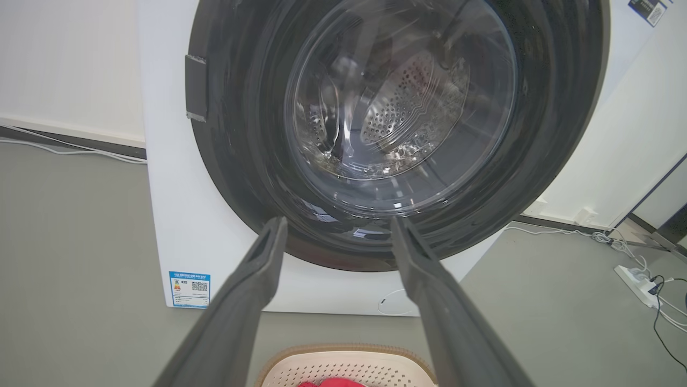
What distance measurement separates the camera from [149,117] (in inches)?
11.25

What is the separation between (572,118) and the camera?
32.3cm

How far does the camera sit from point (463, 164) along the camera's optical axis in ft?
1.316

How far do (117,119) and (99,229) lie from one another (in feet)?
1.556

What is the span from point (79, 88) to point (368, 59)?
40.99 inches

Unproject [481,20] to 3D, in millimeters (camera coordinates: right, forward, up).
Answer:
(159, 288, 187)

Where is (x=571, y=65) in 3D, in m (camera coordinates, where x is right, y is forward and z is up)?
(0.271, 0.294, 0.141)

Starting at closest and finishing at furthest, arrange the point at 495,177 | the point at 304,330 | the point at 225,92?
the point at 225,92 → the point at 495,177 → the point at 304,330

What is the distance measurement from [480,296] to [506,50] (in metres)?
0.687

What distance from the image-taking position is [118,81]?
2.735 feet

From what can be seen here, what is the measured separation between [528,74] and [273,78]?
30.6cm

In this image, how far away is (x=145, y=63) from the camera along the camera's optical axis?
255 mm

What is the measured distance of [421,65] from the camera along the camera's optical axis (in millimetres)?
340

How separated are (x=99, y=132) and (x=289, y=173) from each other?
100.5 centimetres

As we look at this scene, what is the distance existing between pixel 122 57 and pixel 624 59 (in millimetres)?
1188

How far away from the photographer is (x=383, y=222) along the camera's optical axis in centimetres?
41.4

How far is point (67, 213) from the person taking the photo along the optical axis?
25.77 inches

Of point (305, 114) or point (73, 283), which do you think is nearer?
point (305, 114)

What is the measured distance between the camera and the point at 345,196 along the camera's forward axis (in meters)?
0.399

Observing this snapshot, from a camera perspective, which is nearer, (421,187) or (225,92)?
(225,92)

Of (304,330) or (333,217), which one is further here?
(304,330)

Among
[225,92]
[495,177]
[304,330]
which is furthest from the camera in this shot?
[304,330]

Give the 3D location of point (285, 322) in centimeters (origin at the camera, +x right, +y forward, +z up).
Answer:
(-11.3, 54.5, -28.3)
